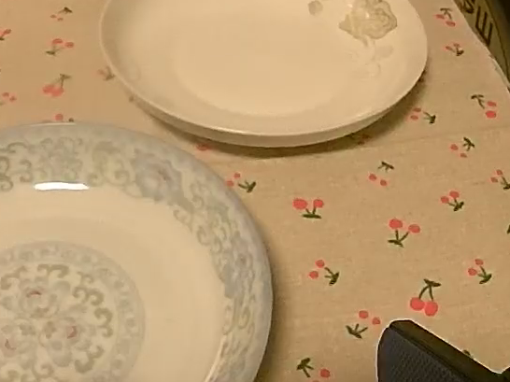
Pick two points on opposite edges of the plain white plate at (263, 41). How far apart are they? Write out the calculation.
Actual size ≈ 16.8 cm
Opposite edges: (101, 45), (427, 45)
Size in the image = 427 - 101 = 326 px
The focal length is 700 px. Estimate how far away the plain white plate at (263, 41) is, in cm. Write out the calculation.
Depth = focal length × actual size / size in the image = 700 × 16.8 / 326 = 36.1 cm
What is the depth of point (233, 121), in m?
0.33
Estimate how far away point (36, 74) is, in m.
0.37
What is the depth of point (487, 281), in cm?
25.8
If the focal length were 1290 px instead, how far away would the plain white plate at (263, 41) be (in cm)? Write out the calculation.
Depth = focal length × actual size / size in the image = 1290 × 16.8 / 326 = 66.5 cm
